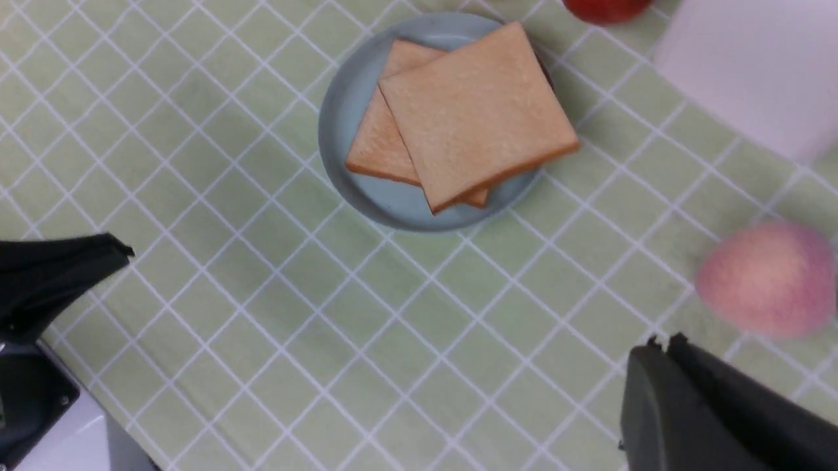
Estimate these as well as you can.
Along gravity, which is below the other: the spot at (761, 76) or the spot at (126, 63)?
The spot at (126, 63).
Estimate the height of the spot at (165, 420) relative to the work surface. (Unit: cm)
~0.0 cm.
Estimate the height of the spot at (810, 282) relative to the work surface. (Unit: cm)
~7.2 cm.
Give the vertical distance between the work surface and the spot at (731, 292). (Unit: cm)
~5.6 cm.
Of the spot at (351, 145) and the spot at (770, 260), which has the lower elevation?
The spot at (351, 145).
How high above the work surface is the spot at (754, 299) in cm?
~6.2 cm.
